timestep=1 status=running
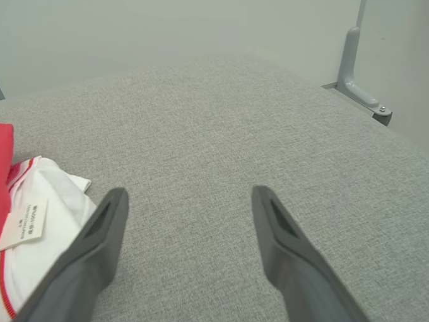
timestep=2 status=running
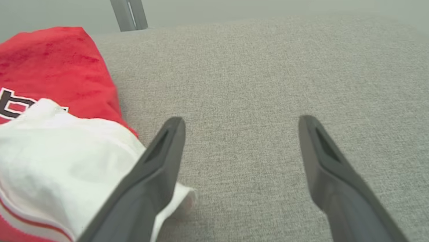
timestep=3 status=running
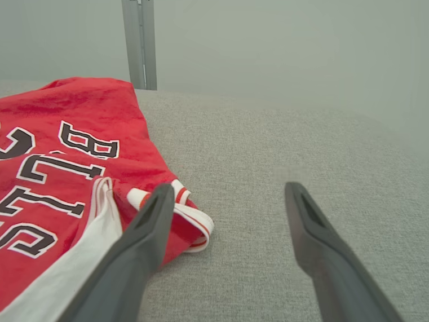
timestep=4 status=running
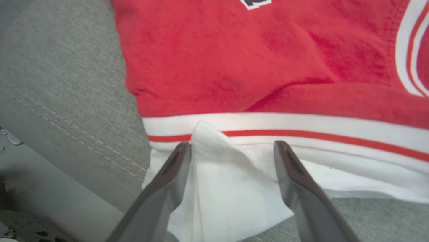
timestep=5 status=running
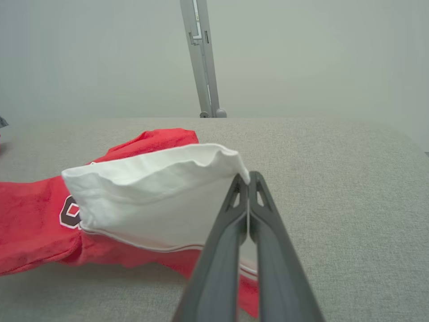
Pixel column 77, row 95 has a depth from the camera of 80 centimeters.
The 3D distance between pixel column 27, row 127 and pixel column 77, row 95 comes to 29 centimeters.
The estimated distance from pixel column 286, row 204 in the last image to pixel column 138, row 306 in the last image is 20 centimeters.
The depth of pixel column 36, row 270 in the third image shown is 17 centimeters.
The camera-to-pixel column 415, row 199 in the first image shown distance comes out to 23 centimeters.
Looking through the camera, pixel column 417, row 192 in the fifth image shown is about 27 centimeters away.
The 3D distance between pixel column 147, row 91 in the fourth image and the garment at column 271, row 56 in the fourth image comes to 7 centimeters.
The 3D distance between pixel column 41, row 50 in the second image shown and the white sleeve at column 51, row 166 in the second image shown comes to 15 centimeters.
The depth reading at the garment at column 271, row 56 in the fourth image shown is 12 centimeters.
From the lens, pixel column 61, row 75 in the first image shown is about 61 centimeters away.
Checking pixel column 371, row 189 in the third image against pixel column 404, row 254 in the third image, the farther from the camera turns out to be pixel column 371, row 189 in the third image.
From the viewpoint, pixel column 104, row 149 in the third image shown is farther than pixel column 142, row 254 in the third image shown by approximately 17 centimeters.
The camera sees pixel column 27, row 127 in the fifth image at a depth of 54 centimeters.
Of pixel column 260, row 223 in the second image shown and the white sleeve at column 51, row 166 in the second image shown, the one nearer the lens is the white sleeve at column 51, row 166 in the second image shown.
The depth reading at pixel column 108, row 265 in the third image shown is 7 centimeters.
